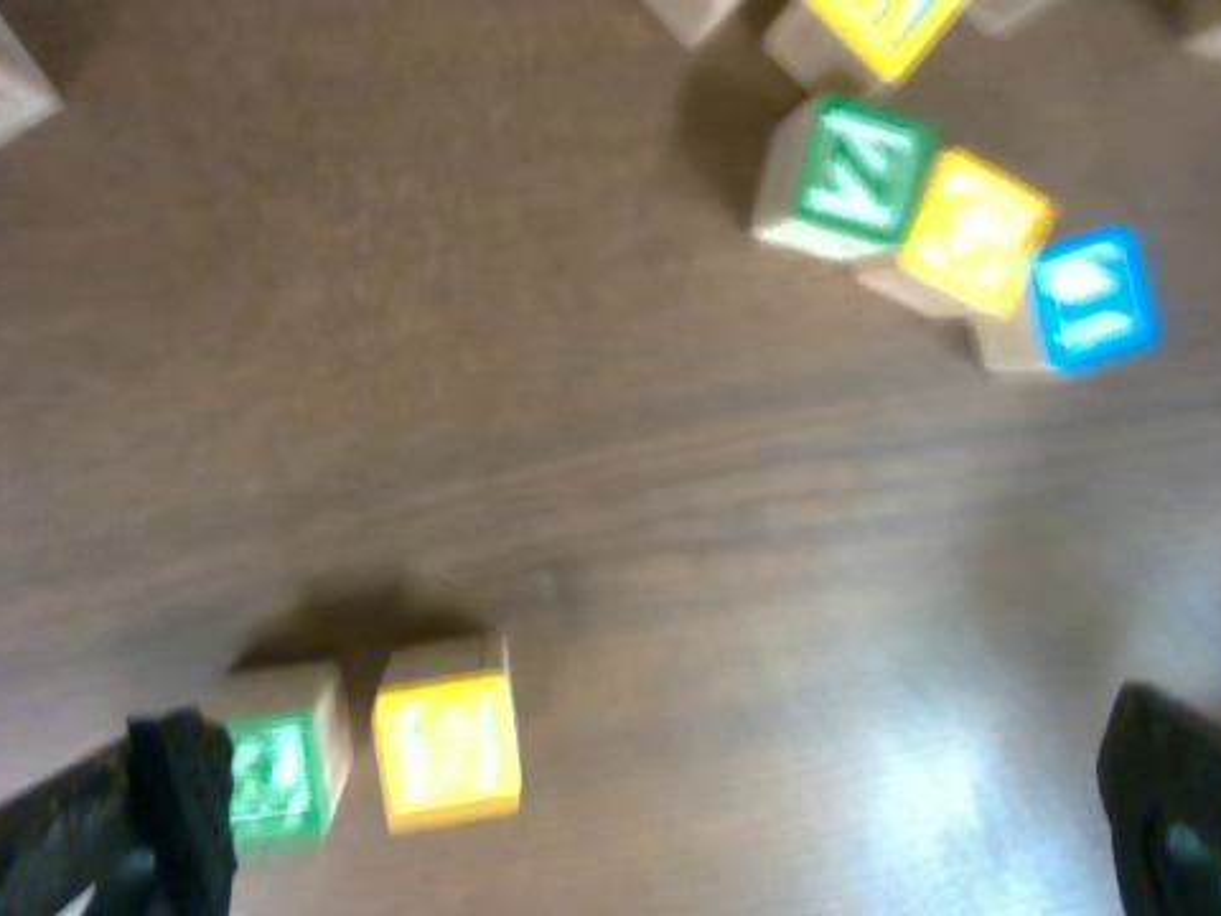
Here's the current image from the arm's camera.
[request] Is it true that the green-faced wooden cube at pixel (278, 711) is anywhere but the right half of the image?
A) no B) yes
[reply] B)
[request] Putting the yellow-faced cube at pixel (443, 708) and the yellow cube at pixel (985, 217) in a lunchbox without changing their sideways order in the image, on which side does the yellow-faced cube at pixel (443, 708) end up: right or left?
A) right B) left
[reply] B)
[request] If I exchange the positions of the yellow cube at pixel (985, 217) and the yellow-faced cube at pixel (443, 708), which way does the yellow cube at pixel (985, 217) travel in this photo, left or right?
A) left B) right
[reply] A)
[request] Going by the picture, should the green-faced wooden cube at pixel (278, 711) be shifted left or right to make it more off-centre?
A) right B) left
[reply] B)
